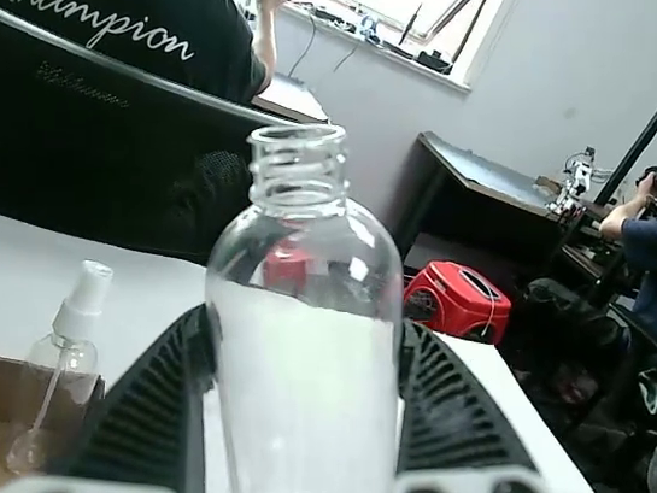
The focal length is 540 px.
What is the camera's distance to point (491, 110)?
2.25 meters

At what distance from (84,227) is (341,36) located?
1.62 metres

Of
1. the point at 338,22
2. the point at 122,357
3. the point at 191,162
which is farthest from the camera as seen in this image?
the point at 338,22

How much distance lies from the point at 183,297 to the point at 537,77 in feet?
6.78

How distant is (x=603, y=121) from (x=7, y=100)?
2.31m

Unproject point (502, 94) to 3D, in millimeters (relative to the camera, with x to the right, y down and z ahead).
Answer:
(707, -619, 2220)

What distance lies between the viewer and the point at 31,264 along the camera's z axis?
1.612ft

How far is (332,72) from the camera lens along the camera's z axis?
211.6cm

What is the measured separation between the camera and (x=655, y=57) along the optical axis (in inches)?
86.75

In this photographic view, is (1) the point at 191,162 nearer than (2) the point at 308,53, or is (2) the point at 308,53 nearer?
(1) the point at 191,162

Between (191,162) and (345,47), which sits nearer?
(191,162)

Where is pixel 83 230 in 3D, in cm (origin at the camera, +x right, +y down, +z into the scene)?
(-30.5, -2.0, 67.9)

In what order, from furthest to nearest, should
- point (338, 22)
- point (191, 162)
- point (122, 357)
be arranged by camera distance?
point (338, 22), point (191, 162), point (122, 357)

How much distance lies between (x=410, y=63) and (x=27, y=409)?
2.03 metres

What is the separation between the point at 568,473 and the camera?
54.2 cm

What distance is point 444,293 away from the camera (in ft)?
5.50

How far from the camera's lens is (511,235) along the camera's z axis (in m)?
2.26

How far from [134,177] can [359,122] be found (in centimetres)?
164.7

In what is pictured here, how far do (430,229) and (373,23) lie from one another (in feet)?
2.73

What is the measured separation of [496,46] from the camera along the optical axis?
2134mm

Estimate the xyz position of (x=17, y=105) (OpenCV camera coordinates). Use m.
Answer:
(-0.338, -0.153, 0.592)

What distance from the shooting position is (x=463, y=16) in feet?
6.97

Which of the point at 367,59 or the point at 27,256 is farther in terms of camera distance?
the point at 367,59
